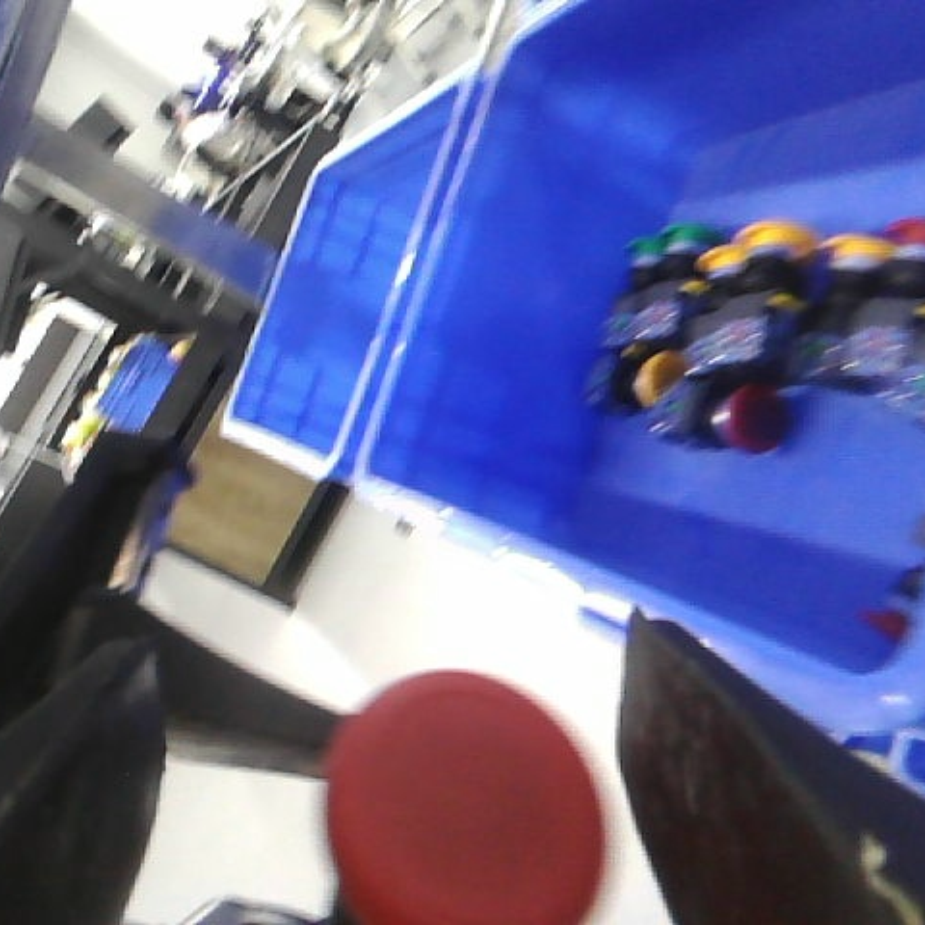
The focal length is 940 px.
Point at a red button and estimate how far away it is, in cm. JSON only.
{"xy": [463, 800], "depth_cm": 13.0}
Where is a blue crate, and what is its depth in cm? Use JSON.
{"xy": [638, 114], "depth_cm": 65.9}
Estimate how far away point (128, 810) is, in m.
0.104
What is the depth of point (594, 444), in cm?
66.8
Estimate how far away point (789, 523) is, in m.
0.491
